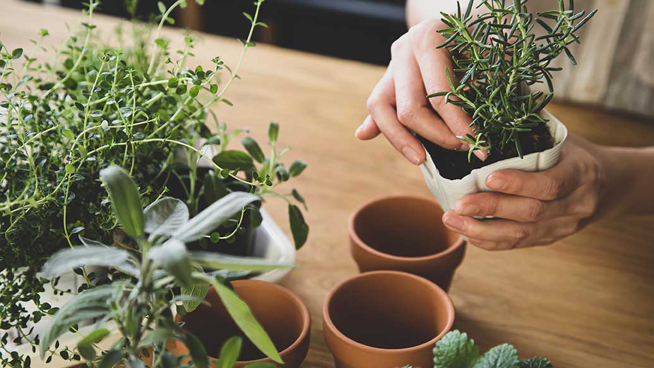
[INFO] the clay pot rim at pixel <294, 301> camera range: 597 mm
[INFO] farther of the small terracotta pot at pixel <405, 239> and the textured white planter at pixel <479, 176>: the small terracotta pot
[INFO] pixel <378, 283> → the small terracotta pot at pixel <405, 239> length: 92 mm
[INFO] pixel <378, 283> observed depth: 624 mm
[INFO] 3D distance between the textured white planter at pixel <479, 176> and the clay pot rim at pixel <294, 301>: 147 mm
[INFO] pixel <296, 112> distance from lens: 929 mm
